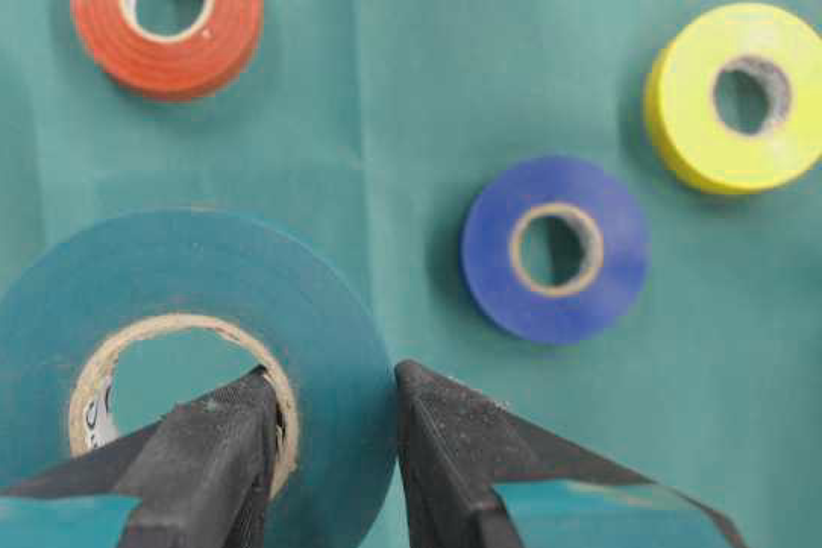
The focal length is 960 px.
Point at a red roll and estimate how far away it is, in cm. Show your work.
Pixel: (182, 67)
Edge pixels: (88, 50), (254, 50)
Span in the image = 254 − 88 = 166 px
True span ≈ 6.6 cm
Distance = focal length × true span ÷ span in the image = 960 × 6.6 ÷ 166 = 38.2 cm
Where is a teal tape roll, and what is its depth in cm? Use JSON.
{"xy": [140, 277], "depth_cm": 13.1}
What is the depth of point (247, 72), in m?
0.403
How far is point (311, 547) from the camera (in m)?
0.142
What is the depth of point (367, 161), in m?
0.406
